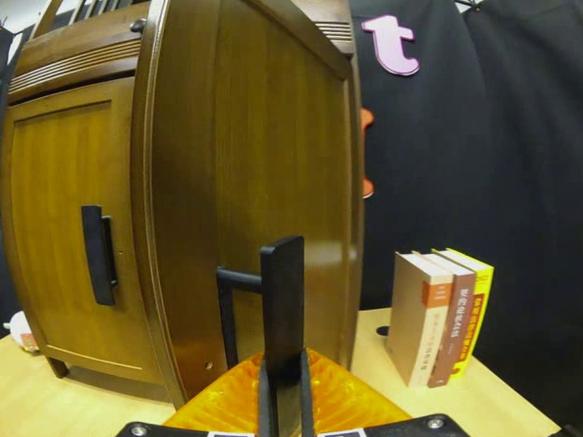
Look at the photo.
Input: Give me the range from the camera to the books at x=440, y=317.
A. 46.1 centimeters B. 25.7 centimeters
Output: A
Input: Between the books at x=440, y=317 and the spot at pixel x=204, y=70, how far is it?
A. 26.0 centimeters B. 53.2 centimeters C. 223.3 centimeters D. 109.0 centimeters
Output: B
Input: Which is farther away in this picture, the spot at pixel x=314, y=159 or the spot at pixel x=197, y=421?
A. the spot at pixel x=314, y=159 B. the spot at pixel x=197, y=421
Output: A
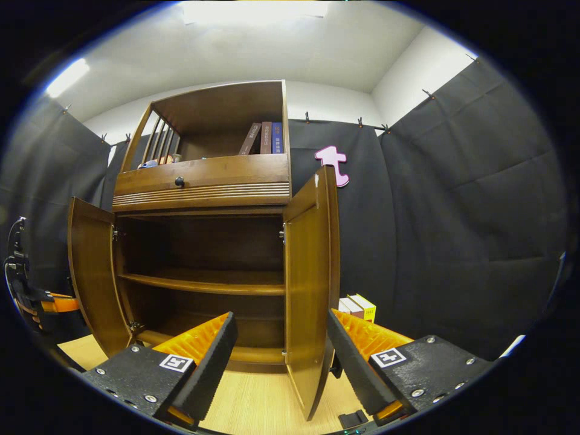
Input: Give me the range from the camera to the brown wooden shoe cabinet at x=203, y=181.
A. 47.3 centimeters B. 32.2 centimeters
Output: A
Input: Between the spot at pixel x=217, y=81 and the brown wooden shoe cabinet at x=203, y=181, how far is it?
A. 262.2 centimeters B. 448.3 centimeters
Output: A
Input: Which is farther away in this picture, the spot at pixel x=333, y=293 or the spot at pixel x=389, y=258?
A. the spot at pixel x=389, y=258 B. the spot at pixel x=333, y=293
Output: A
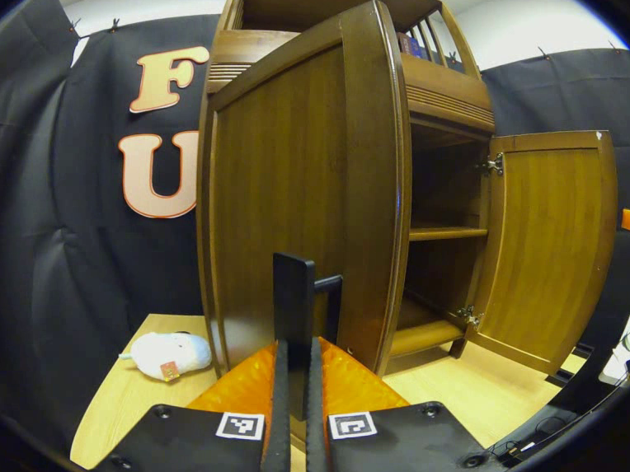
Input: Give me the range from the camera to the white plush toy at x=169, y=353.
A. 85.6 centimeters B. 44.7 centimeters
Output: B
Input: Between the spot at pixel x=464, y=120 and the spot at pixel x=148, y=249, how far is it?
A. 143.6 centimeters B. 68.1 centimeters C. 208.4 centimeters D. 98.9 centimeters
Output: D
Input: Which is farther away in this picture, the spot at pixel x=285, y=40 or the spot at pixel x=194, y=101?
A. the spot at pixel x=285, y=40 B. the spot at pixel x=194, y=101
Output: B
